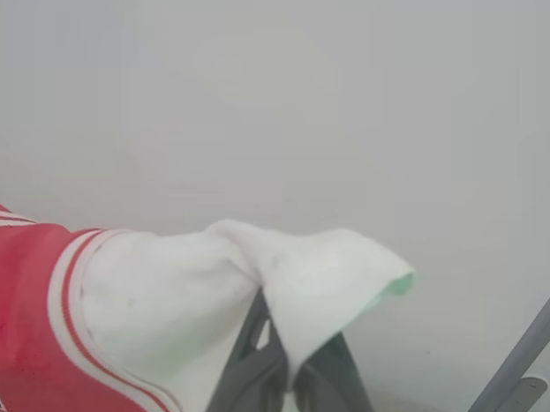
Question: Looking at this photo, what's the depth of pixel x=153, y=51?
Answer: Close to 52.3 cm.

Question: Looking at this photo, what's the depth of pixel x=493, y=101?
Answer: Close to 45.0 cm.

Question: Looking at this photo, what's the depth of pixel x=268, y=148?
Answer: Close to 54.7 cm.

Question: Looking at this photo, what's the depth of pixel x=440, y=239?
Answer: Close to 54.7 cm.

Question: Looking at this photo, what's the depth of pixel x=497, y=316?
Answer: Close to 58.2 cm.

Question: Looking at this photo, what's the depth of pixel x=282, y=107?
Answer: Close to 51.6 cm.

